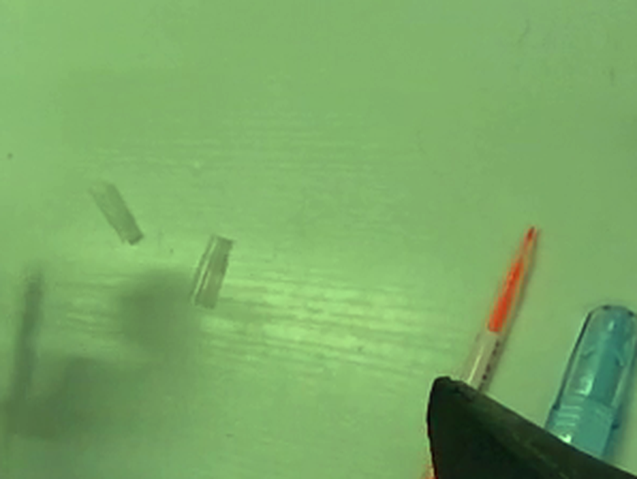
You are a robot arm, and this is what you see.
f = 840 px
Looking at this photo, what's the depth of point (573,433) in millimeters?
320 millimetres.
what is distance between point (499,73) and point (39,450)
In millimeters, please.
About 272 millimetres, straight-line.
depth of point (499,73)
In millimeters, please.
Point (499,73) sits about 364 millimetres away.
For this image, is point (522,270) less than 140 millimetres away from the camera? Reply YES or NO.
NO
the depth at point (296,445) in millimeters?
Approximately 359 millimetres.
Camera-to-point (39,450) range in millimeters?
The depth is 392 millimetres.
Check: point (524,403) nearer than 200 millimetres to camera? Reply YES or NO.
NO
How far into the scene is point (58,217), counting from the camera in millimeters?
It's 411 millimetres away.
